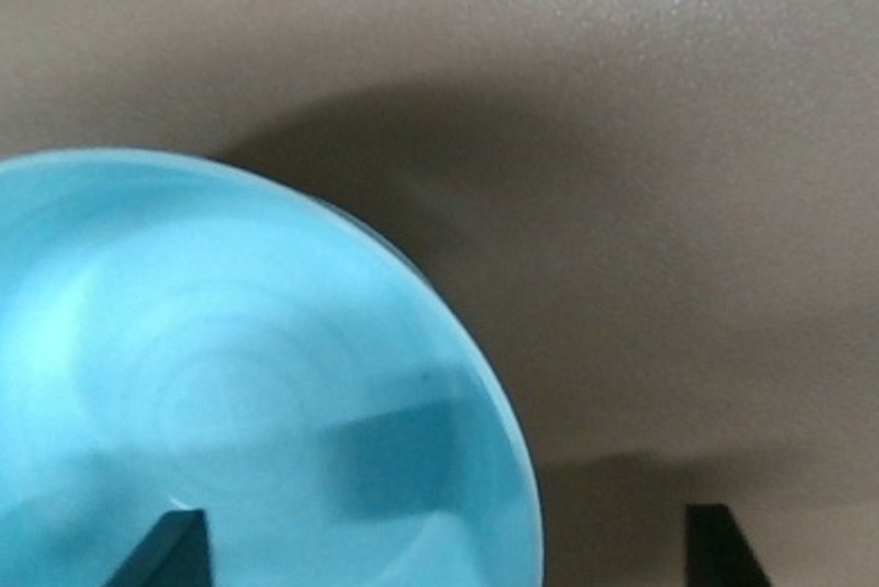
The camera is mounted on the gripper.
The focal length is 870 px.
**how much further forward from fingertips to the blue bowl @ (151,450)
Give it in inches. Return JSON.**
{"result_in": 0.4}

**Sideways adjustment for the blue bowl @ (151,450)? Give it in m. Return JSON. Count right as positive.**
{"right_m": -0.060}

